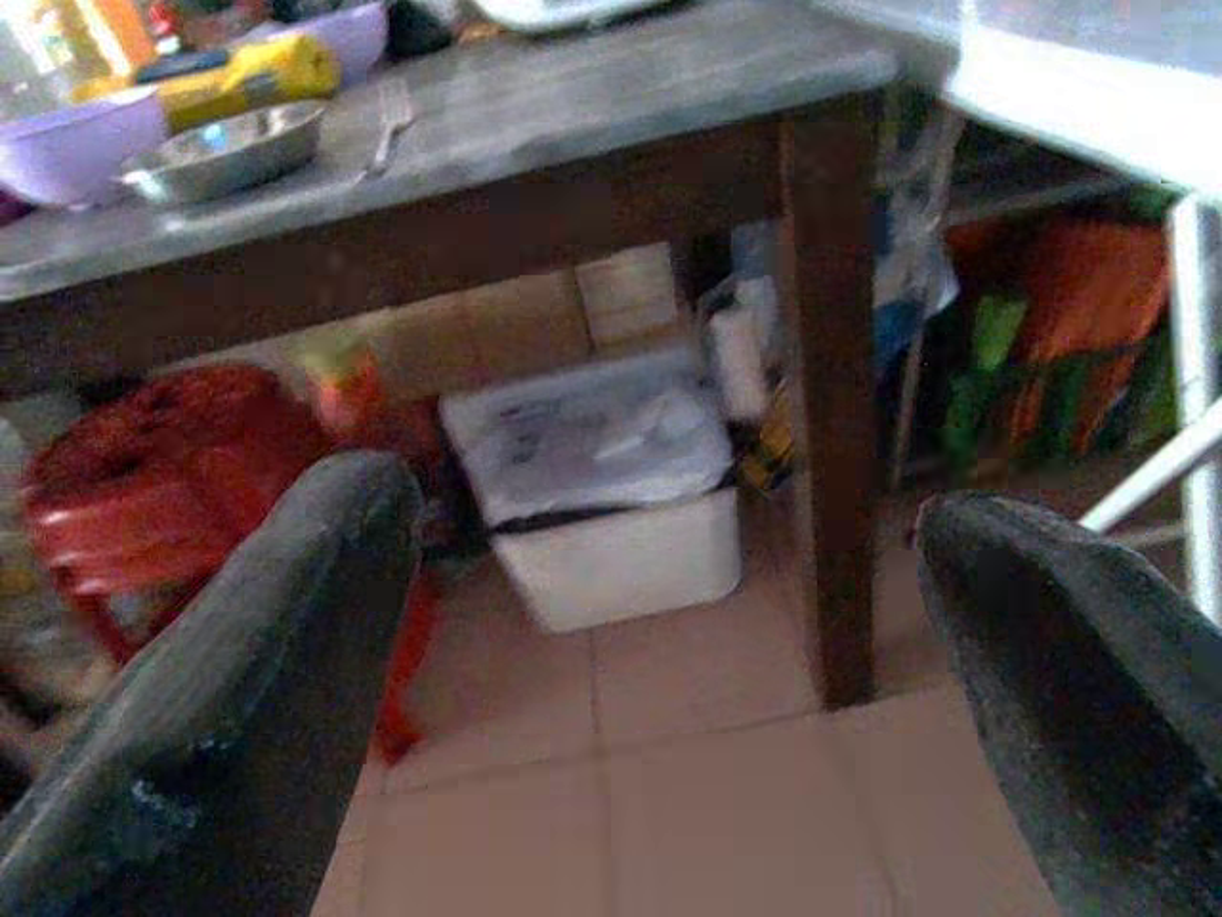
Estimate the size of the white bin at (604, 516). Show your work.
Physical span ≈ 34.7 cm
Edge pixels: (572, 371), (627, 617)
Span in pixels = √((627 − 572)² + (617 − 371)²) = 252 px
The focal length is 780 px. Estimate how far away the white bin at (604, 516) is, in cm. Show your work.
Depth = focal length × physical span / span in pixels = 780 × 34.7 / 252 = 107.4 cm
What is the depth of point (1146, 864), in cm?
6.2
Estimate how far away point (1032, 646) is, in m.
0.078
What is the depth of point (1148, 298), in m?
0.924
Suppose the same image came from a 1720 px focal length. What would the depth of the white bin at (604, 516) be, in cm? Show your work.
Depth = focal length × physical span / span in pixels = 1720 × 34.7 / 252 = 236.8 cm
